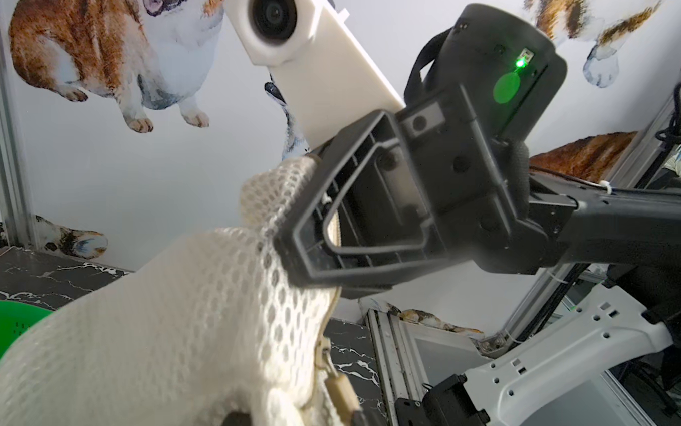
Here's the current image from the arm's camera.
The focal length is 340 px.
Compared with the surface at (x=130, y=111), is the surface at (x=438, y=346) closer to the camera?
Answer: no
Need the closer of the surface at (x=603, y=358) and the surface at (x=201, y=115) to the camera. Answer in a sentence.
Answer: The surface at (x=603, y=358) is the nearer one.
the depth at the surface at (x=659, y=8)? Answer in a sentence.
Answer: The surface at (x=659, y=8) sits about 20.8 in away.
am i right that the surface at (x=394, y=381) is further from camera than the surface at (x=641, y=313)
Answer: yes
